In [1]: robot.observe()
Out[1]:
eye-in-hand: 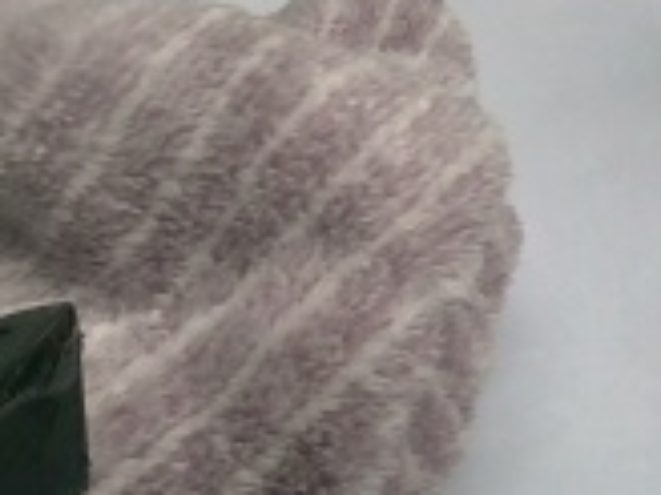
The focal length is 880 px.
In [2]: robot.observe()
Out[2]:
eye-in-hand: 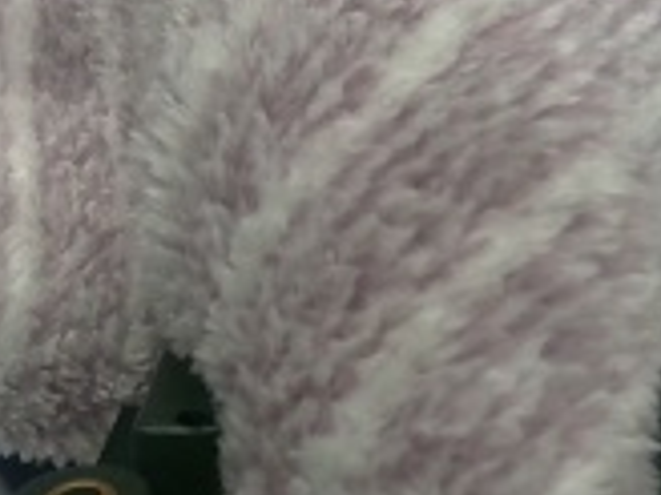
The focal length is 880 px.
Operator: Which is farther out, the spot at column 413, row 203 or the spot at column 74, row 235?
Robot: The spot at column 74, row 235 is more distant.
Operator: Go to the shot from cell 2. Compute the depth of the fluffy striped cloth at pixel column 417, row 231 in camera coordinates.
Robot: That's 6.6 cm.
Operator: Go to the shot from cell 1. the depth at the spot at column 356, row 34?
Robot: Its depth is about 22.2 cm.
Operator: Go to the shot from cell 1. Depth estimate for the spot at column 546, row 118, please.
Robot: The spot at column 546, row 118 sits about 27.7 cm away.
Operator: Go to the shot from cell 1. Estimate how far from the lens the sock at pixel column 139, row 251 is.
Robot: About 15.5 cm.
